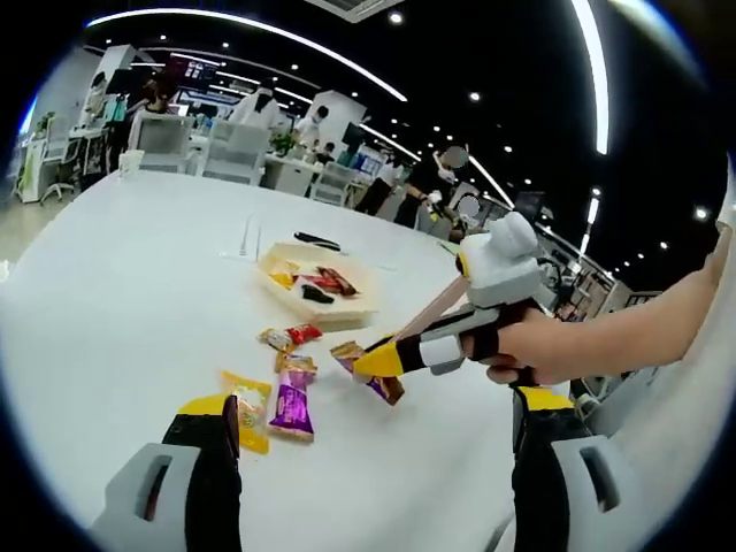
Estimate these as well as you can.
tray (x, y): column 332, row 313
